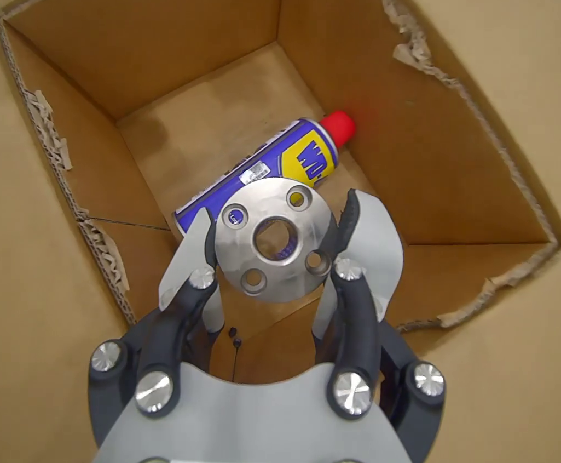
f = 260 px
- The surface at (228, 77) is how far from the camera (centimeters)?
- approximately 29.3 cm
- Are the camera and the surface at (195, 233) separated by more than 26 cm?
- no
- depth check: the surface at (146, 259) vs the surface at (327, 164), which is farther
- the surface at (327, 164)
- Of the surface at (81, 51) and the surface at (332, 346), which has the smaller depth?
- the surface at (332, 346)
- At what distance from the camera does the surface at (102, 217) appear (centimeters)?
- approximately 14.9 cm
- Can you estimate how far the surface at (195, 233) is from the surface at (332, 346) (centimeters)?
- approximately 6.5 cm
